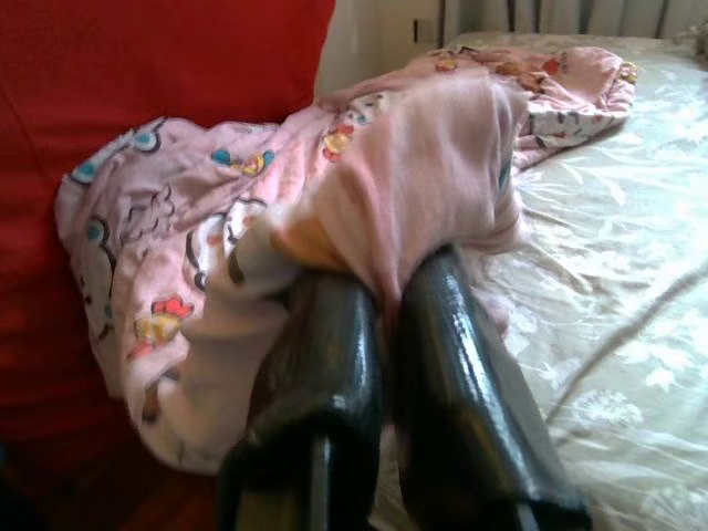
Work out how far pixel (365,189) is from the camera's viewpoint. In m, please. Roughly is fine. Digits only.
0.07
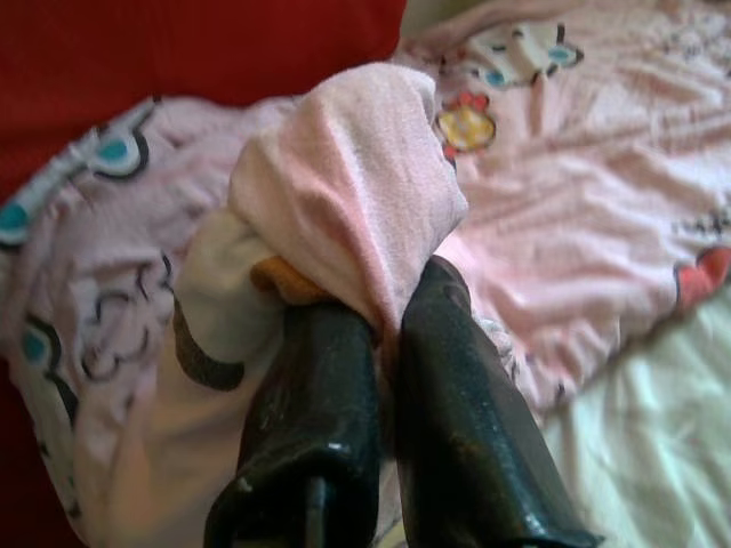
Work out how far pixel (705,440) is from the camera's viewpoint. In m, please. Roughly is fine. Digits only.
0.30
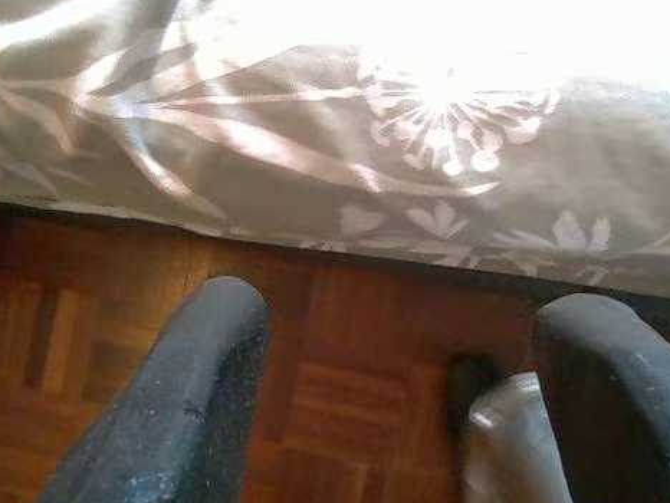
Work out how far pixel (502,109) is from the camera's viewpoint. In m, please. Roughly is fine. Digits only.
0.26
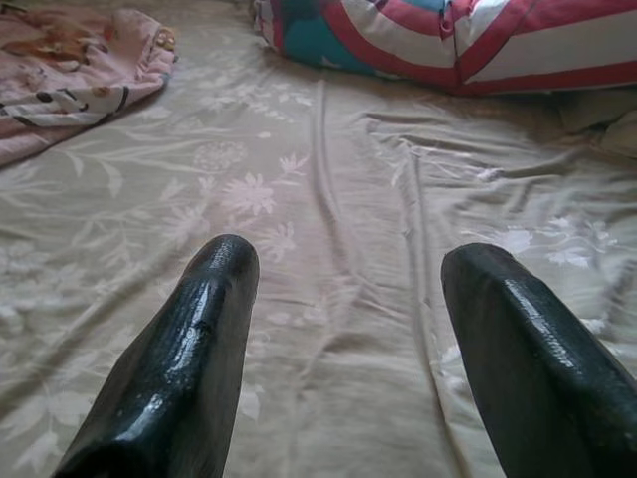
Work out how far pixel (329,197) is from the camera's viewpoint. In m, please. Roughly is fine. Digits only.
0.60
